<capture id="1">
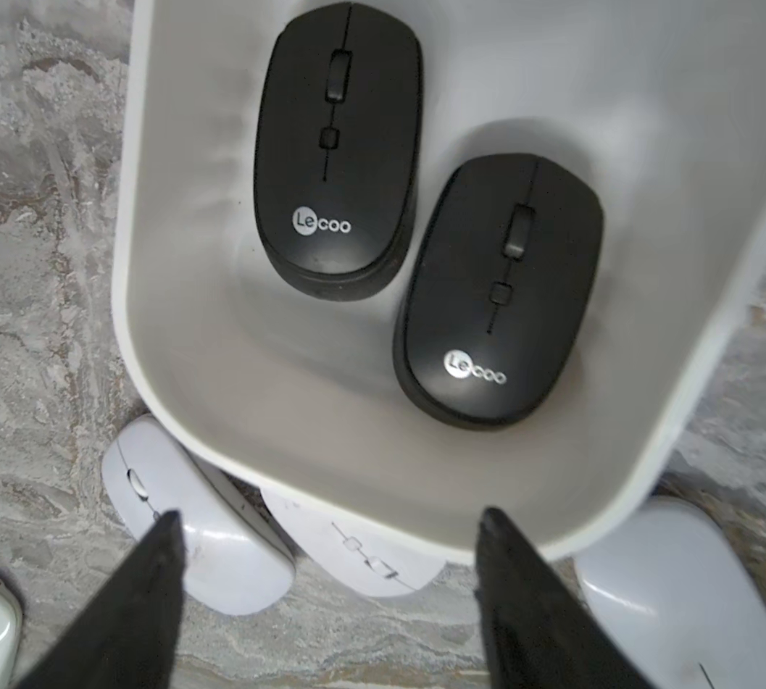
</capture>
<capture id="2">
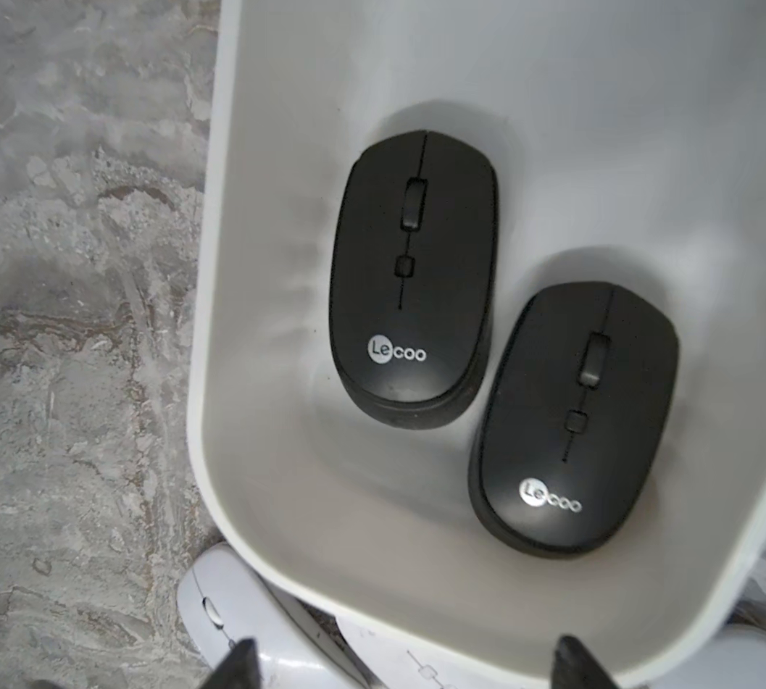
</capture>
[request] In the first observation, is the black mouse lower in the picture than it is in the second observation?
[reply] No
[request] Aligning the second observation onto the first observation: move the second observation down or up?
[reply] Up
